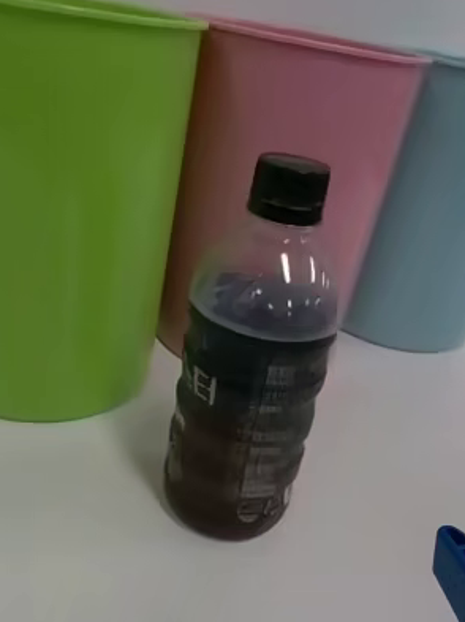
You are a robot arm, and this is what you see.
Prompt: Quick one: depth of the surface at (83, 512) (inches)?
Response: 12.1 inches

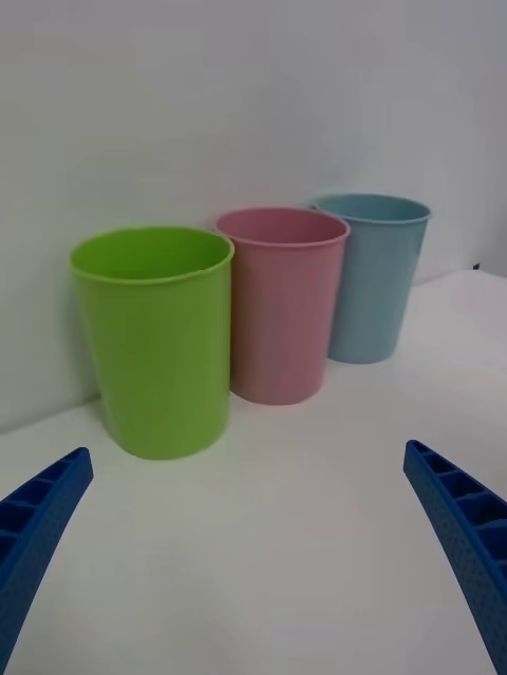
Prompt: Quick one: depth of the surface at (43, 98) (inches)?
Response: 15.2 inches

